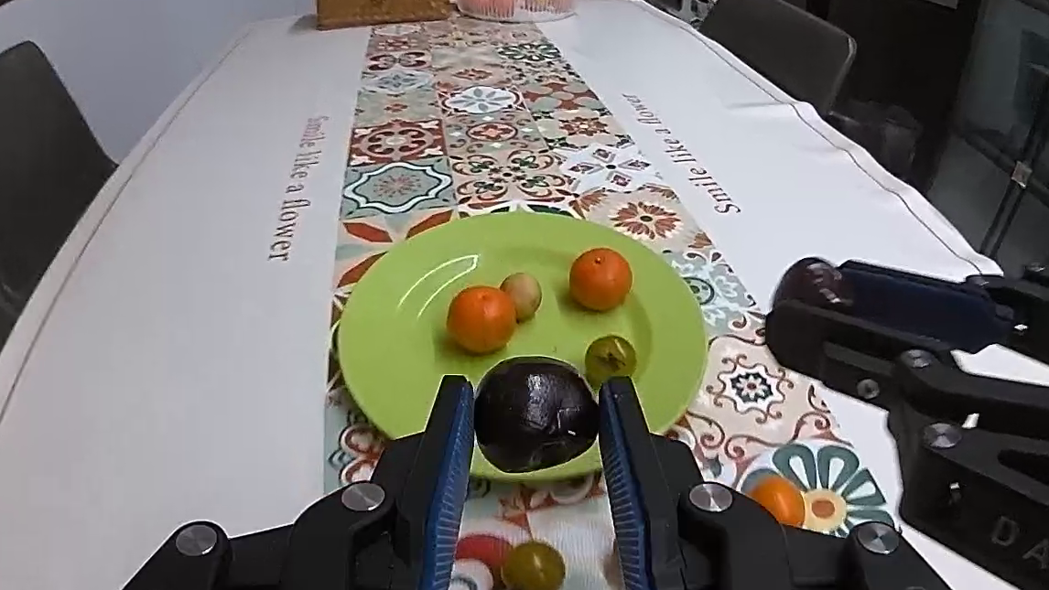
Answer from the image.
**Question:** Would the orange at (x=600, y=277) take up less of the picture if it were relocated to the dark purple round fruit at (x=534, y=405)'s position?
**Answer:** no

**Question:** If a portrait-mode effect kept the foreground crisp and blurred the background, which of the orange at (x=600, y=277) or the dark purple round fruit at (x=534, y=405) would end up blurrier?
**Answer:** the orange

